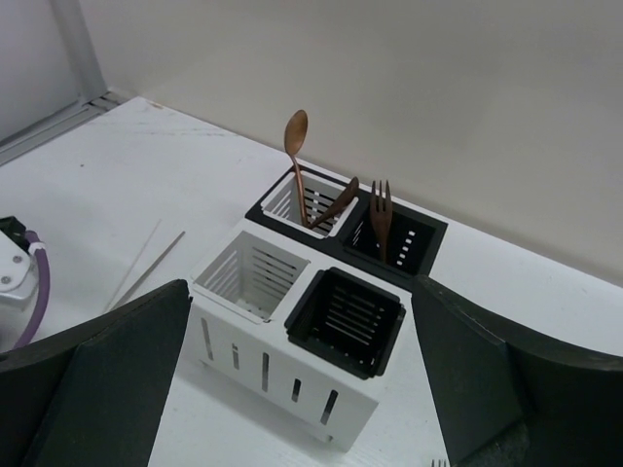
- lateral delta fingertips to the copper spoon at (x=347, y=195)
Answer in inches. Tell me briefly.
- Probably 1.6in right.
- lateral delta fingertips to the brown fork at (x=382, y=209)
Answer in inches. Tell me briefly.
- Probably 3.1in right.
